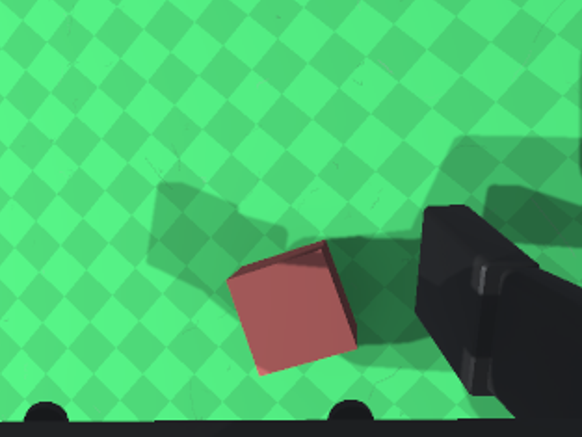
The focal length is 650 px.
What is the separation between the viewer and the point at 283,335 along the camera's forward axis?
17.2cm

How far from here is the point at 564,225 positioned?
0.189 meters

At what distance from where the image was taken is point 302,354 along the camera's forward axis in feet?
0.563

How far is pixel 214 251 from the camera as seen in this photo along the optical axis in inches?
7.81

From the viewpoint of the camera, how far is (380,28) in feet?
0.621

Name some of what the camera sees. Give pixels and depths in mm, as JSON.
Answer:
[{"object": "block", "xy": [292, 309], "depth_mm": 171}]

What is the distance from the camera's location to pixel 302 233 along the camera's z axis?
0.642ft

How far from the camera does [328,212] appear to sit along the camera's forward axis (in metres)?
0.194

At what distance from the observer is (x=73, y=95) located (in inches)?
7.83
